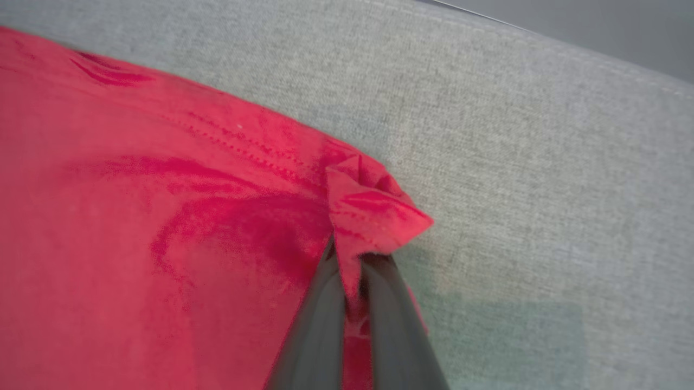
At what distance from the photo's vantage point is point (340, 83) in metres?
0.11

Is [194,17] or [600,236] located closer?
[600,236]

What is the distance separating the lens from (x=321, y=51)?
0.11 metres

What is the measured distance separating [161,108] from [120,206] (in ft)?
0.15

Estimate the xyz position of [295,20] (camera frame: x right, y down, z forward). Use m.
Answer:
(-0.022, -0.076, 0.115)

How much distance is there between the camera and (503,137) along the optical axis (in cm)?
10.3

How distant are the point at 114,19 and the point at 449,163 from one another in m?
0.17

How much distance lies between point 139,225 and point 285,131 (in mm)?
74

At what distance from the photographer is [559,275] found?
9.4 cm

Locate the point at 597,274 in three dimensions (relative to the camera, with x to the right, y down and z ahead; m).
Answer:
(0.092, 0.030, 0.094)

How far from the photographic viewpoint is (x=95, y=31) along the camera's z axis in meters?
0.12

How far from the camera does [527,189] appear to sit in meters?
0.10

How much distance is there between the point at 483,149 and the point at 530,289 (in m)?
0.05

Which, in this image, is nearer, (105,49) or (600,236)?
(600,236)

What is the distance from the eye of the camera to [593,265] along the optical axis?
94mm

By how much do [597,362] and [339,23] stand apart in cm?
16.6

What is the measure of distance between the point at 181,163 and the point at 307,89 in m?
0.06

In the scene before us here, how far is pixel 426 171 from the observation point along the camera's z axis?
10.4cm

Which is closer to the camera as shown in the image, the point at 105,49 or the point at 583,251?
the point at 583,251

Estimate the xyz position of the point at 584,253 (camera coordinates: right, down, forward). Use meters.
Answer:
(0.088, 0.022, 0.095)

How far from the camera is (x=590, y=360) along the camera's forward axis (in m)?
0.09
